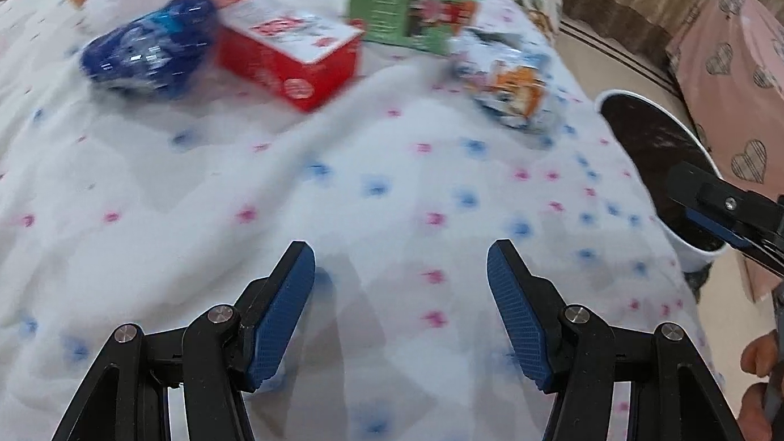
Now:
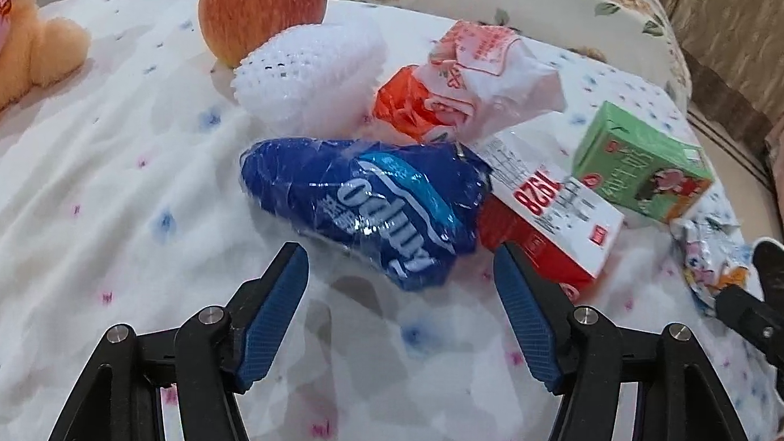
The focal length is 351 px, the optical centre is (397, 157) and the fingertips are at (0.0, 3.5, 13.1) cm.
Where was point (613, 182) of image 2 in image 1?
[378, 25]
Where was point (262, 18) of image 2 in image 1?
out of view
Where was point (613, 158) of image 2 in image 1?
[365, 0]
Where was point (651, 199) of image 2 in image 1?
[424, 34]
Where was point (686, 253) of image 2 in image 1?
[458, 65]
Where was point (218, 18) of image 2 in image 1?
out of view
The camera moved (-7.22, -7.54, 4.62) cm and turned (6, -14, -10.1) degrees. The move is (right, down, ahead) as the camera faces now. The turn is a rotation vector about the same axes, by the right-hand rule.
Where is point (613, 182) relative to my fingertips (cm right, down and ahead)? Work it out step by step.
Match in image 1: (378, 25)
Lens distortion: too large to triangulate
Depth by eye ~ 17.7 cm
Right of the camera ~ 12.6 cm
Down from the camera ~ 1.5 cm
Offset = (right, down, depth) - fingertips = (12.6, 1.5, 17.7) - (0.0, 3.5, 13.1) = (12.6, -2.0, 4.6) cm
If I closed now, would that point be between the fingertips? no
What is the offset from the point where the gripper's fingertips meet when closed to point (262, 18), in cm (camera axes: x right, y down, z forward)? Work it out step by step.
Match in image 1: out of view, so can't triangulate
Depth by eye ~ 18.6 cm
Right of the camera ~ -8.0 cm
Down from the camera ~ -8.2 cm
Offset = (right, down, depth) - fingertips = (-8.0, -8.2, 18.6) - (0.0, 3.5, 13.1) = (-8.0, -11.7, 5.5) cm
If I closed now, would that point be between the fingertips? no
